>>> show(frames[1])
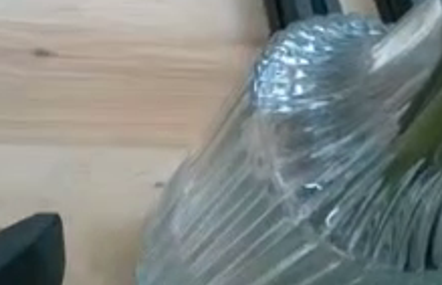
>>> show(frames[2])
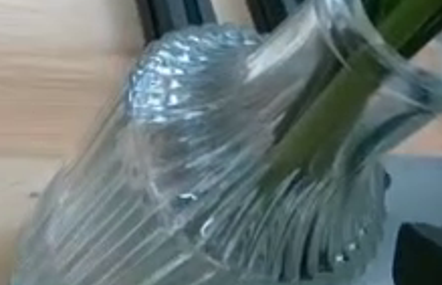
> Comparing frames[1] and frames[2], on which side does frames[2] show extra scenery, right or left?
right
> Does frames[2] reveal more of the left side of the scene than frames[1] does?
no
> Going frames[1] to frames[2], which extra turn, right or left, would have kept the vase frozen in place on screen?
left
